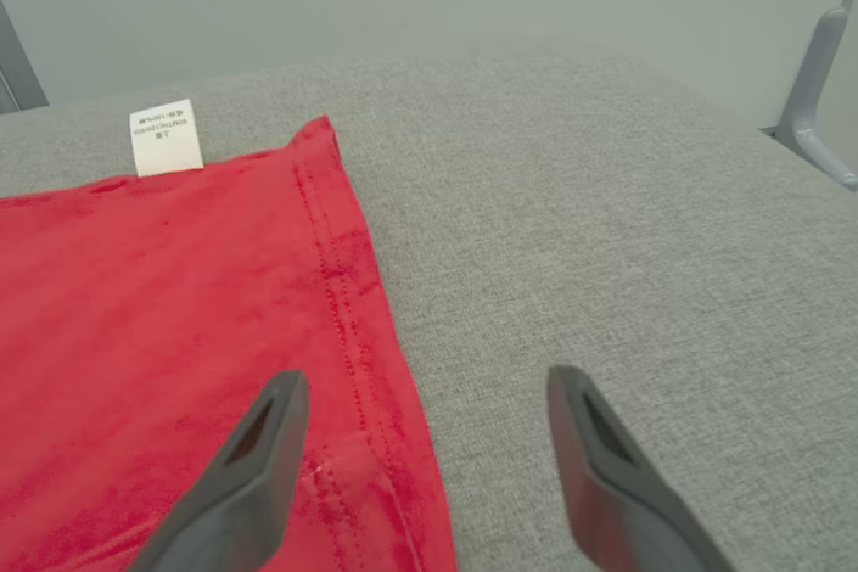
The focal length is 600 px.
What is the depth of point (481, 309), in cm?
19.9
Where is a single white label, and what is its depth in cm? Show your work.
Position in the image: (164, 138)
Edges: (132, 144), (198, 133)
Apparent size = √((198 − 132)² + (144 − 133)²) = 67 px
Real size ≈ 2.7 cm
Distance from the camera = focal length × real size ÷ apparent size = 600 × 2.7 ÷ 67 = 24.2 cm
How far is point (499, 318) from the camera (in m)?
0.20
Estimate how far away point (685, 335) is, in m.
0.19
